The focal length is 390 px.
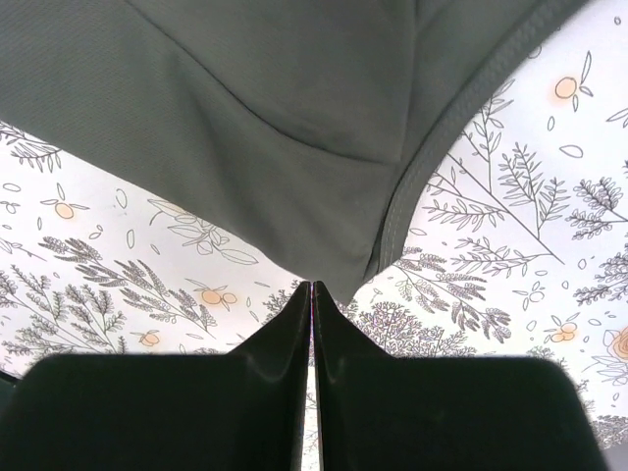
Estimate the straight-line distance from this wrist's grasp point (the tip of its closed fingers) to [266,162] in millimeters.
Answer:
63

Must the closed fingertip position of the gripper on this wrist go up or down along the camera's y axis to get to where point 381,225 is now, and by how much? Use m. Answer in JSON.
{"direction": "up", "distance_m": 0.026}

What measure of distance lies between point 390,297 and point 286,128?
0.114 meters

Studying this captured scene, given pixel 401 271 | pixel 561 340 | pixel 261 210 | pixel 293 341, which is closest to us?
pixel 293 341

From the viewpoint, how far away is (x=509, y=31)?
0.141m

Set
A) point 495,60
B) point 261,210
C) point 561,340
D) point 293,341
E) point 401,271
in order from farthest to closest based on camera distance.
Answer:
point 561,340 > point 401,271 > point 261,210 > point 495,60 > point 293,341

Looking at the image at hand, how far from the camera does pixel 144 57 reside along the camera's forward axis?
149 mm

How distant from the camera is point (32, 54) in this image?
14.7 cm

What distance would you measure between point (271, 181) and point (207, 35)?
6.5 centimetres

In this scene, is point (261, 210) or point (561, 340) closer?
point (261, 210)

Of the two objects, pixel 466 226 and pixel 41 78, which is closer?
pixel 41 78

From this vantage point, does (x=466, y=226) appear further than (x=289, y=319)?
Yes

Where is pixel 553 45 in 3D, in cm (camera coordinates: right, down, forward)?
(9.2, -7.4, 14.6)

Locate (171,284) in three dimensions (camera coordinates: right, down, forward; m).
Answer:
(-0.083, 0.026, 0.224)

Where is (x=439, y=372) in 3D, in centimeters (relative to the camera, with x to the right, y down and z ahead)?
(1.1, 1.1, 3.3)

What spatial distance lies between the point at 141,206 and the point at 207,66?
0.263 feet

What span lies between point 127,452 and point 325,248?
0.174m

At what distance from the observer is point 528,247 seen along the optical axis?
7.85 inches

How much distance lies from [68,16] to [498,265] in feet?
0.730

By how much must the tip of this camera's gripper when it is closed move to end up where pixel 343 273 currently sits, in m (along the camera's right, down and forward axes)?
(0.017, -0.001, 0.061)

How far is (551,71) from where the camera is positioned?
0.495 ft

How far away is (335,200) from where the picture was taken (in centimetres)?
18.4

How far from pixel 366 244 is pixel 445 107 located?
75 mm

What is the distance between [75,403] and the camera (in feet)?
0.102

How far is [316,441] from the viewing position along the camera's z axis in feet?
0.198

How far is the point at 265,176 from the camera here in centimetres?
17.9

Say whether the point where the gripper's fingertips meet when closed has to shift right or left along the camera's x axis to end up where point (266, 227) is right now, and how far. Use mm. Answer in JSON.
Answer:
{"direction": "left", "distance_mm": 23}
